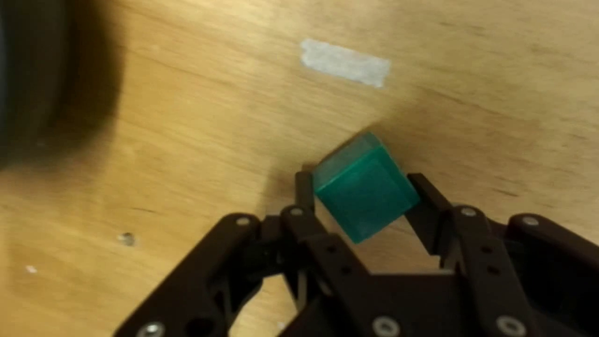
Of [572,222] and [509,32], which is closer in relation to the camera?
[509,32]

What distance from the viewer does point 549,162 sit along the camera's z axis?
159mm

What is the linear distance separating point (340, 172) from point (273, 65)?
0.207ft

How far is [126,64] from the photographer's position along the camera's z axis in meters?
0.18

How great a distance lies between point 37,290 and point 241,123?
20.3 centimetres

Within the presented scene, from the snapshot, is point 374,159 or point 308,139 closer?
point 374,159

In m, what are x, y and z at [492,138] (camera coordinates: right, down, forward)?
(0.089, -0.015, 0.160)

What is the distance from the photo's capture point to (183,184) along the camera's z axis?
196mm

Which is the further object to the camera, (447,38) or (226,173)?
(226,173)

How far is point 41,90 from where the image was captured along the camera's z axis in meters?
0.15

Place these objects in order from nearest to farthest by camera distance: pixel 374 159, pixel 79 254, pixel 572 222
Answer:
pixel 374 159 → pixel 572 222 → pixel 79 254

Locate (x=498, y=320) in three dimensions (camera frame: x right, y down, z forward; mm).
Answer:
(40, 31, 70)

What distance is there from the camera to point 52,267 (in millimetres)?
235

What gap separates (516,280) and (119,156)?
0.20 m

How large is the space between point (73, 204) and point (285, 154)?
14.1 cm

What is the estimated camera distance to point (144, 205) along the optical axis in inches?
8.08

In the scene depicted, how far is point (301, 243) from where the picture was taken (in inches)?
3.95

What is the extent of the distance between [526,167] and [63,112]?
244 mm

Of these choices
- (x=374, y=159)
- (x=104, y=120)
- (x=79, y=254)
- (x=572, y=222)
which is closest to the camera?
(x=374, y=159)

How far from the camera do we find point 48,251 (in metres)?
0.23

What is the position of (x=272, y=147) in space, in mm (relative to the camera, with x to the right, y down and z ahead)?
(-15, -12, 180)

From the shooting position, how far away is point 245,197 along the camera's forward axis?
0.630 ft

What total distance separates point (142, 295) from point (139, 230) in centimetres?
5.0
